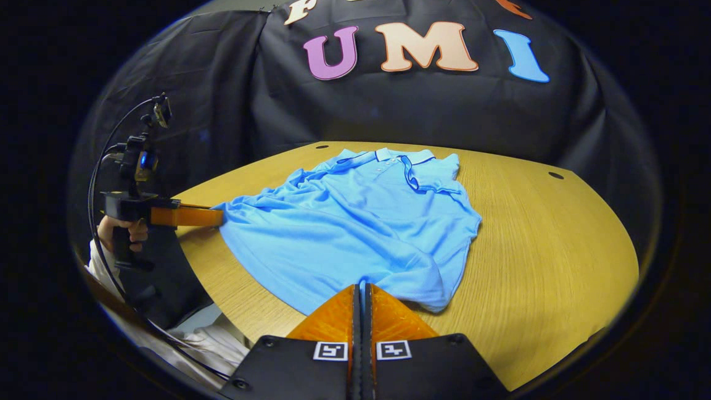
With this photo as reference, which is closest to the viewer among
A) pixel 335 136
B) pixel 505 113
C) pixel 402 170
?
pixel 402 170

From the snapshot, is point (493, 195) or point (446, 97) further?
point (446, 97)

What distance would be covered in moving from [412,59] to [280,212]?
74.3 cm

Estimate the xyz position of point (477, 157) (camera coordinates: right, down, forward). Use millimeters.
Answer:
(393, -158, 536)

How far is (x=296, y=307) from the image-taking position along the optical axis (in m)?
0.140

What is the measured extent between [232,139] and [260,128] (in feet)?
0.750

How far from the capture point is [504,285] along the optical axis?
5.17 inches

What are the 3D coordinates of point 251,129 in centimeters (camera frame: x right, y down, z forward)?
(-56.1, -43.3, 89.2)

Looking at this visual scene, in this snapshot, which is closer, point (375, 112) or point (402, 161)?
point (402, 161)

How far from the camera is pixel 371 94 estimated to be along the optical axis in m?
0.685

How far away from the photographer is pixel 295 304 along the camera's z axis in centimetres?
14.4

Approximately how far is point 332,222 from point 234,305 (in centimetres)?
16.0

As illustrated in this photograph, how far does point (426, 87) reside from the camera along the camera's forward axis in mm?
578

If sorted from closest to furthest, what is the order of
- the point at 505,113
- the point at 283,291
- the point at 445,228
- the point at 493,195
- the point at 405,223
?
the point at 283,291 → the point at 445,228 → the point at 405,223 → the point at 493,195 → the point at 505,113

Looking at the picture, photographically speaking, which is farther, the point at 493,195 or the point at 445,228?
the point at 493,195

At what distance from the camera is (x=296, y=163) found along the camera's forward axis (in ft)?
1.858

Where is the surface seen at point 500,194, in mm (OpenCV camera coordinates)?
(272, -13, 297)

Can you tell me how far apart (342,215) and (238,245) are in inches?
6.08

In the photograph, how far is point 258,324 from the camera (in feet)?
0.391

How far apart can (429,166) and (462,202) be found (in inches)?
7.92

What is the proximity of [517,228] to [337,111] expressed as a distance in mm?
821

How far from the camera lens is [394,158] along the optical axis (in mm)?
498

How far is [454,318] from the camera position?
0.116m
